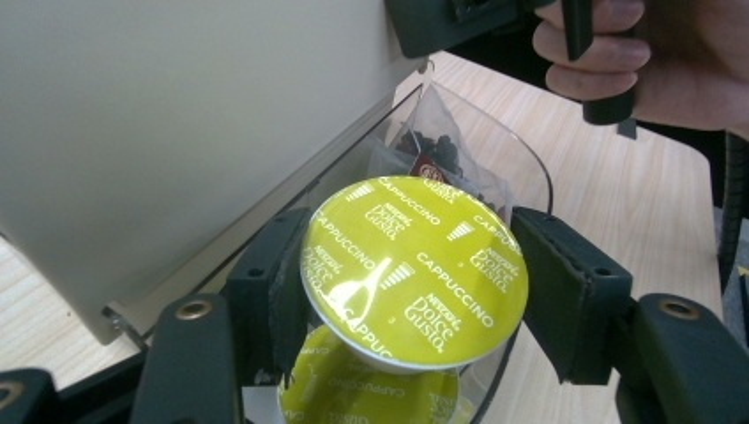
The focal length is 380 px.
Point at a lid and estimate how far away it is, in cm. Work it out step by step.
Position in the image: (414, 274)
Edges: (305, 236), (523, 309)
Apparent span = √((523 - 305)² + (309 - 236)²) = 230 px
Real span ≈ 4.7 cm
Distance from the camera = focal length × real span / apparent span = 380 × 4.7 / 230 = 7.8 cm
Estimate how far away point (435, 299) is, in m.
0.071
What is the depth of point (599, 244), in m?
0.296
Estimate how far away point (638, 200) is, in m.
0.342
